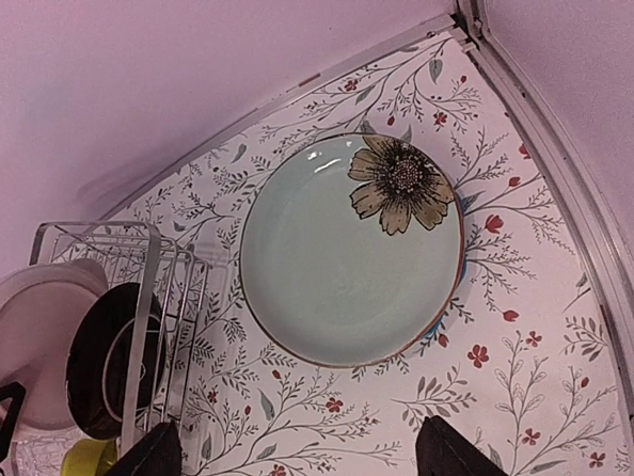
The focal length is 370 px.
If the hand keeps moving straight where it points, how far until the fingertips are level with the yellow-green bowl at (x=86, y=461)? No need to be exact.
13 cm.
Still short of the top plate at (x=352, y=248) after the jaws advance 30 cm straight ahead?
No.
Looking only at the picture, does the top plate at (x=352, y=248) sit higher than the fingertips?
Yes.
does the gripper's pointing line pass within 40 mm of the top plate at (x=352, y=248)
No.
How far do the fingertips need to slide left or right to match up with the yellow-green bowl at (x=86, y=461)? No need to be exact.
23 cm left.
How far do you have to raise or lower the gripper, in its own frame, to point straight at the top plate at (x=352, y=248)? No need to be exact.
4 cm down.
